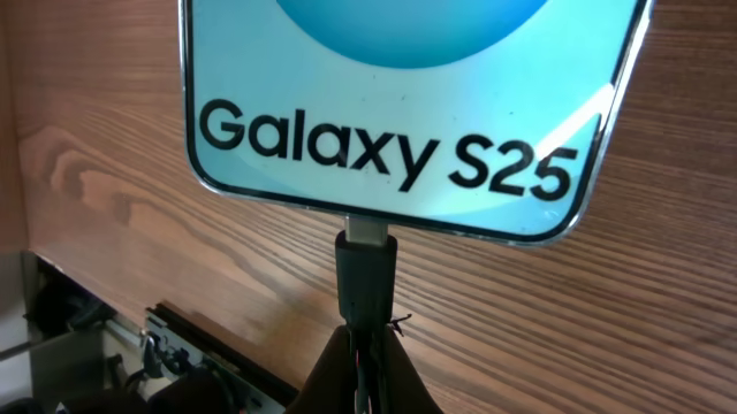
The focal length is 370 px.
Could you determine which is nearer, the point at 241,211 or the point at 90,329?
the point at 241,211

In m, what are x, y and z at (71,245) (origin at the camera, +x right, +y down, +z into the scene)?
(-0.455, 0.061, 0.575)

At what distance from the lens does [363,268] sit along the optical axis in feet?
0.27

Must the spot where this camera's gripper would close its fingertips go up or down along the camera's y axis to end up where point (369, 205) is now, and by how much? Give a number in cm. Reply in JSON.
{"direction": "up", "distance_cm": 3.5}

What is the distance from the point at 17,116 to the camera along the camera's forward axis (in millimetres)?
601

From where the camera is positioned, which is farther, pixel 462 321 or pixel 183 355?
pixel 183 355

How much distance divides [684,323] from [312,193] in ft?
0.78

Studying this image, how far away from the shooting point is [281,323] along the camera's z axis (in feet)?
1.19

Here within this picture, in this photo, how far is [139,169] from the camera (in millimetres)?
446

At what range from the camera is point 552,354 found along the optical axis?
0.24 metres

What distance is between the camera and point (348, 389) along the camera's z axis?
0.221 feet

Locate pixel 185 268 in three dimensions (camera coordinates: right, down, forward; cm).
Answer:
(-20.6, 7.2, 42.9)

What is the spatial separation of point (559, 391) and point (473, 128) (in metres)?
0.25

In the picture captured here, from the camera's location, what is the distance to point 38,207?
0.62 meters

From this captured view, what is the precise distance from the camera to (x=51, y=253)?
621 mm

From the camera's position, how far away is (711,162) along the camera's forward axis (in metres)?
0.19

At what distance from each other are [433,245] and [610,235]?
10.8 cm

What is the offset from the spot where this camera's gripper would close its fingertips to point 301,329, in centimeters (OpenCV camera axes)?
(-6.0, 8.1, 25.6)

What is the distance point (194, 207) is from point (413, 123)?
0.39m

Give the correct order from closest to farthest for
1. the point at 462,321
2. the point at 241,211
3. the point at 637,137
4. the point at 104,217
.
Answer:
1. the point at 637,137
2. the point at 462,321
3. the point at 241,211
4. the point at 104,217

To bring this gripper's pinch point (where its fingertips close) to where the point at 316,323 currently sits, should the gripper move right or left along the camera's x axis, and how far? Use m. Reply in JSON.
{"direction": "left", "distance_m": 0.044}

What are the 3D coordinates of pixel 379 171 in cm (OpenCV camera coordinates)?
(0.2, -0.6, 6.4)

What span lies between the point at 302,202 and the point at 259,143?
13 millimetres

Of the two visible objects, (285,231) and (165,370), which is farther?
(165,370)

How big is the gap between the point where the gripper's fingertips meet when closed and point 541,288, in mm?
181

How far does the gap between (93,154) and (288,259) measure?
0.35m

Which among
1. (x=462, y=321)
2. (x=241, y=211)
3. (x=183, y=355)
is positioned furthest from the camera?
(x=183, y=355)
